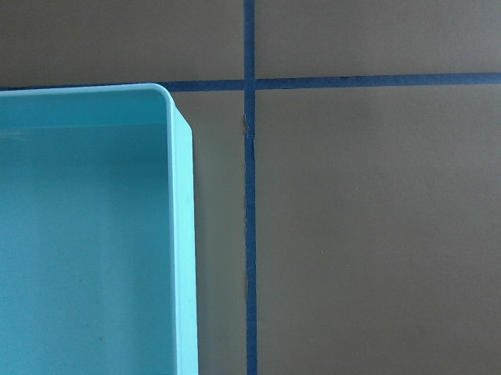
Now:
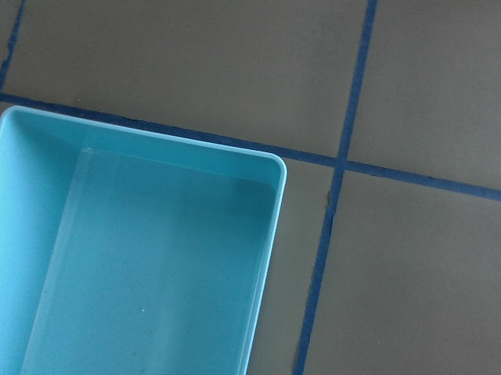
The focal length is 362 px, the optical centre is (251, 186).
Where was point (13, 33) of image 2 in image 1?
out of view
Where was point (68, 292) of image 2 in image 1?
out of view
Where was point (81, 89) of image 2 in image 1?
out of view
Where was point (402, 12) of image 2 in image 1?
out of view
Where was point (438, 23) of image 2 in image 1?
out of view
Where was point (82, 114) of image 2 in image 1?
out of view
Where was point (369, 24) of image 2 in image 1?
out of view
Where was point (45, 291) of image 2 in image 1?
out of view
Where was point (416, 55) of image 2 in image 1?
out of view
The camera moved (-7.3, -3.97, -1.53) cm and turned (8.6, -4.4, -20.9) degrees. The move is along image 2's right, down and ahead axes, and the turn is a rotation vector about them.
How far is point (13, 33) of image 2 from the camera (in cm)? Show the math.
Same point in image 1: out of view, so can't triangulate
Depth ≈ 44.7 cm
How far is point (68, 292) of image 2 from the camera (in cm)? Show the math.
Same point in image 1: out of view, so can't triangulate
Depth ≈ 38.5 cm
